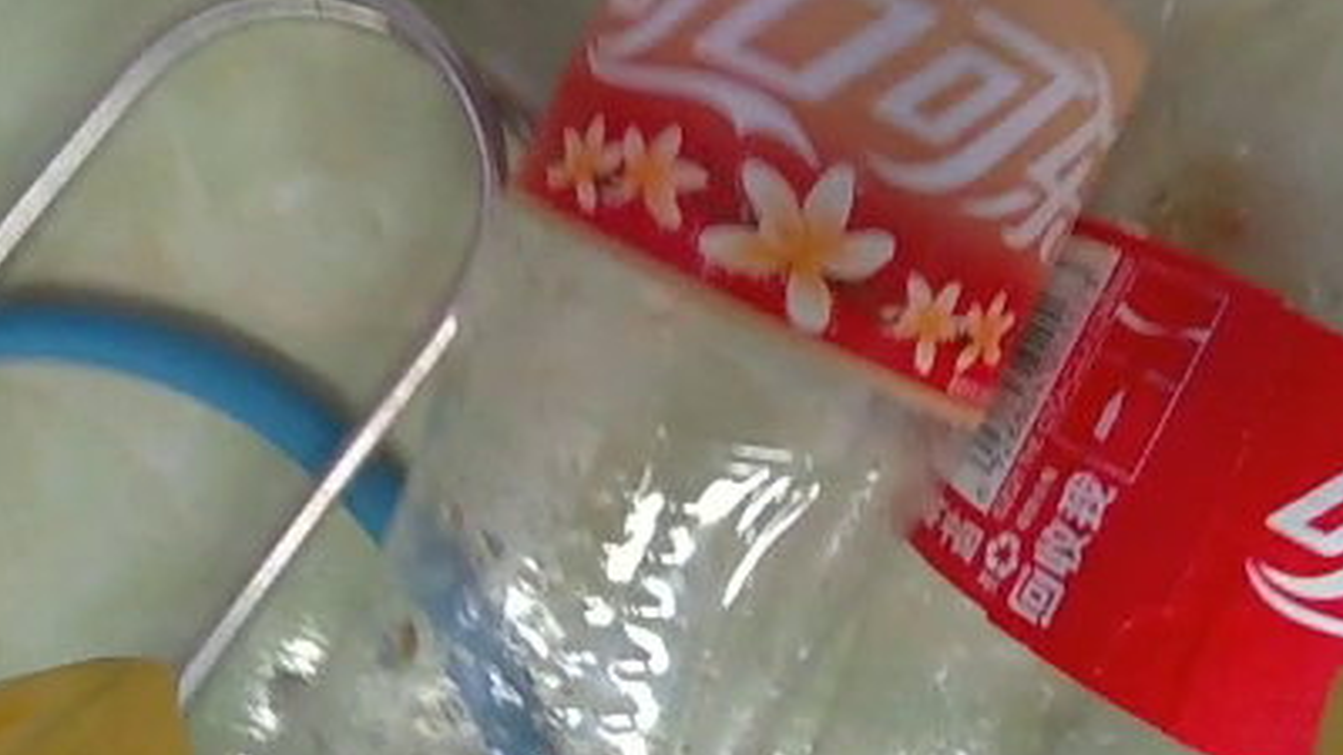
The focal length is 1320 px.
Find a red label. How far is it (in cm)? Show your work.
Position in the image: (1213, 505)
Edge pixels: (1117, 702), (1322, 329)
Apparent span = sqrt((1322 - 1117)^2 + (702 - 329)^2) = 426 px
Physical span ≈ 4.5 cm
Depth = focal length * physical span / apparent span = 1320 * 4.5 / 426 = 13.9 cm
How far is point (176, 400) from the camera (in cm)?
18.8
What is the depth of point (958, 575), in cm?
15.3
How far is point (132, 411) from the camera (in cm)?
18.8
